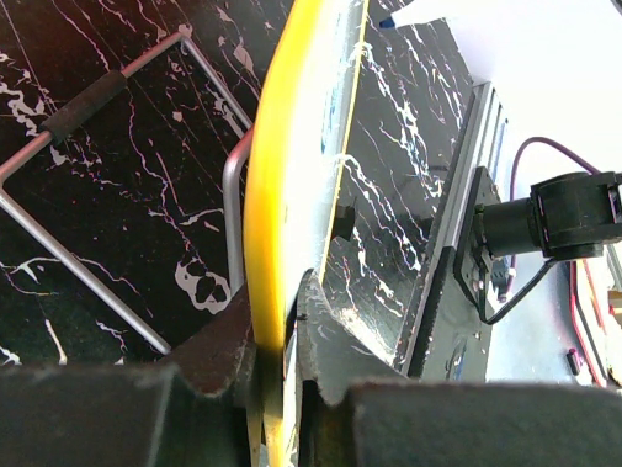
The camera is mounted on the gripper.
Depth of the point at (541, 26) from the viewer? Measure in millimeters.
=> 685 mm.
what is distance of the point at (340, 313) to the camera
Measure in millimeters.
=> 351 mm.
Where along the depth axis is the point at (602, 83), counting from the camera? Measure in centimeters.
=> 73 cm.
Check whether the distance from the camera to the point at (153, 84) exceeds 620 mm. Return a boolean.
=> False
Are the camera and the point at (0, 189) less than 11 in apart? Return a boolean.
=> True
